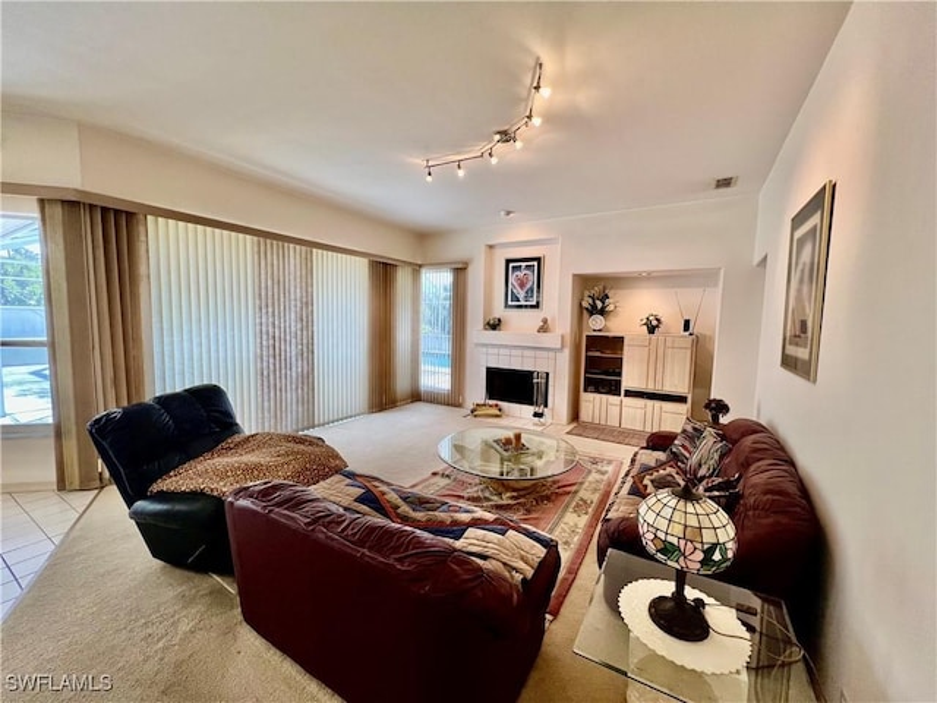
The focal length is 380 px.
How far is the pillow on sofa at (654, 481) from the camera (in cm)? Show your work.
Endpoints: (630, 492), (684, 477)
True size ≈ 35.9 cm
Apparent size = √((684 − 630)² + (492 − 477)²) = 56 px
Distance = focal length × true size / apparent size = 380 × 35.9 / 56 = 243.6 cm
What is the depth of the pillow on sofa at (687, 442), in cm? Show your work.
Endpoints: (704, 422), (679, 466)
True size ≈ 37.4 cm
Apparent size = √((704 − 679)² + (466 − 422)²) = 51 px
Distance = focal length × true size / apparent size = 380 × 37.4 / 51 = 278.7 cm
